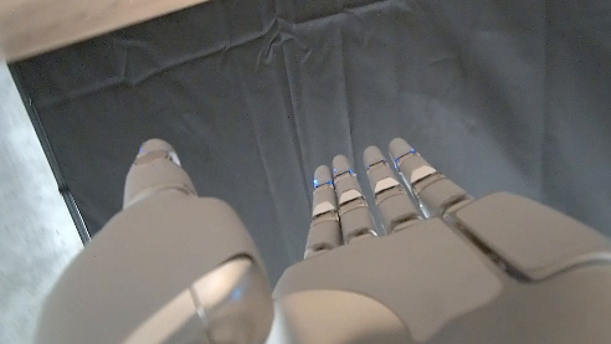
### Determine whether point <93, 36> is located at a distance greater than 100cm from the camera.
No

### need distance the curtain located at <527, 60> to point <303, 22>
Answer in centimeters. A rough figure will do.
35cm

### please estimate depth for point <610, 20>
Answer in centimeters. A rough figure will do.
34cm

### How far back from the lens is the curtain located at <527, 60>? Answer in centimeters. A rough figure will do.
38cm

### how far away is point <26, 54> from the camera in this shot
Answer in centimeters. A rough figure will do.
67cm

### Verify: point <303, 22> has smaller depth from the camera than point <231, 98>.
Yes

### I want to know how far point <195, 67> is from the camera. Answer in centimeters. A rough figure will do.
57cm

### Where along the depth axis is point <235, 184>, counting from the camera? Answer in centimeters. A rough figure will do.
60cm

